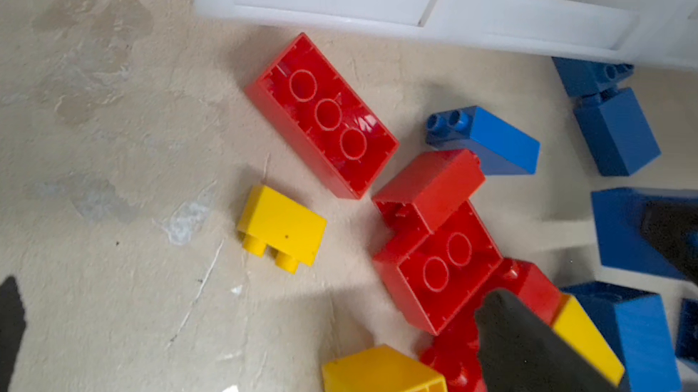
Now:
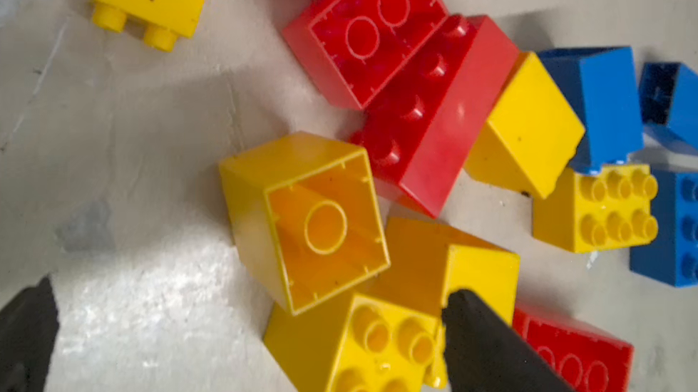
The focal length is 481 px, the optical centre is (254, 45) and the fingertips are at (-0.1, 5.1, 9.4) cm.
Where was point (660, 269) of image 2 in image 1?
out of view
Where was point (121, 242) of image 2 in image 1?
out of view
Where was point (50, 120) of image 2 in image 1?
[205, 319]
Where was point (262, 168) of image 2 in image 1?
[360, 379]
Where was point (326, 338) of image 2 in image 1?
out of view
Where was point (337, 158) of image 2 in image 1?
[423, 382]
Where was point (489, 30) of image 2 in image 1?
[536, 275]
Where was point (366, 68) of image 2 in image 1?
[438, 299]
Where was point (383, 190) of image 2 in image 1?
out of view
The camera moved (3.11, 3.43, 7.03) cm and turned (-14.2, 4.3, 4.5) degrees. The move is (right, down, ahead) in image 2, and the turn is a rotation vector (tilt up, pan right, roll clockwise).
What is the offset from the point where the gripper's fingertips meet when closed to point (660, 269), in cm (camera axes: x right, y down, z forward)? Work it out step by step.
Match in image 1: out of view, so can't triangulate
Depth ≈ 21.8 cm
Right of the camera ≈ 18.5 cm
Down from the camera ≈ 9.5 cm
From the fingertips = (right, down, depth) − fingertips = (18.5, 9.5, 21.8) − (-0.1, 5.1, 9.4) = (18.6, 4.4, 12.4) cm
If I closed now, would that point be between the fingertips? no
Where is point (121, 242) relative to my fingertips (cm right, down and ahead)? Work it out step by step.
Match in image 1: out of view, so can't triangulate
Depth ≈ 14.7 cm
Right of the camera ≈ -4.0 cm
Down from the camera ≈ 5.6 cm
From the fingertips = (right, down, depth) − fingertips = (-4.0, 5.6, 14.7) − (-0.1, 5.1, 9.4) = (-3.9, 0.5, 5.3) cm
If I closed now, would that point be between the fingertips? no
